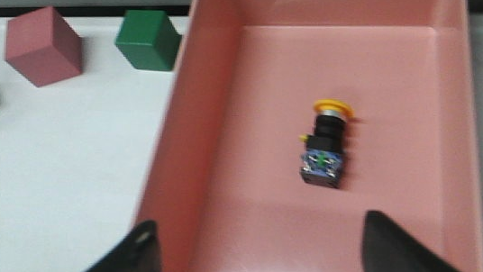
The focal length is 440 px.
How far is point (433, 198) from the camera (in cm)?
38.9
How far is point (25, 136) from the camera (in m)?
0.523
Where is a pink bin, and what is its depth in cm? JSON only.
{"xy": [361, 26], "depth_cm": 49.0}
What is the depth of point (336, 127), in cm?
40.8
